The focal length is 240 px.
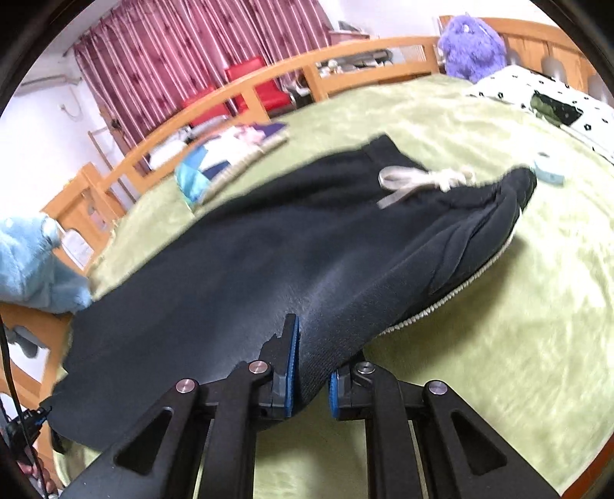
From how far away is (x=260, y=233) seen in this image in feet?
1.080

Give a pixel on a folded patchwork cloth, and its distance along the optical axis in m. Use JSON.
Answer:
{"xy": [215, 165], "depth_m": 0.526}

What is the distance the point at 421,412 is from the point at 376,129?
58.7 centimetres

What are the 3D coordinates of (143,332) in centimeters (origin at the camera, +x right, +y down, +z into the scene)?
(-25.3, 10.6, 27.9)

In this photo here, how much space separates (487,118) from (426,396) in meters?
0.680

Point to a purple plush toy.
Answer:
(470,46)

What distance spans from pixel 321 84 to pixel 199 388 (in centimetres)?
109.3

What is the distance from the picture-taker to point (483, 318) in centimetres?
16.1

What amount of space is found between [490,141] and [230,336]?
55.1 cm

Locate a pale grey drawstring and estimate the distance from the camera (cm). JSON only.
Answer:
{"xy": [422, 180], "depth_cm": 25.4}

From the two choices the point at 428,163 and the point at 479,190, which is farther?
the point at 428,163

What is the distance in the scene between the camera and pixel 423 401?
0.062 meters

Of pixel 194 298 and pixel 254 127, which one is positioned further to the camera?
pixel 254 127

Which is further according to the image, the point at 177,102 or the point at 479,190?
the point at 177,102

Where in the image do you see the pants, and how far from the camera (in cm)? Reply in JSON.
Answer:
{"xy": [269, 261], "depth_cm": 28.0}

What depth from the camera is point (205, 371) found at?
0.206m

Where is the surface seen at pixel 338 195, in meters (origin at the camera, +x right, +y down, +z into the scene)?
(0.035, -0.090, 0.310)

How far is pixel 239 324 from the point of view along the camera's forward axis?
232mm

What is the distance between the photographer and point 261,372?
0.249 ft

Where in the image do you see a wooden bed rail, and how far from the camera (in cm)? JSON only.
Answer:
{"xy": [255, 105], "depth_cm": 80.7}

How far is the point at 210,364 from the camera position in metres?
0.210

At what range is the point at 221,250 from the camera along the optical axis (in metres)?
0.338

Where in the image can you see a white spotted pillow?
[514, 82]
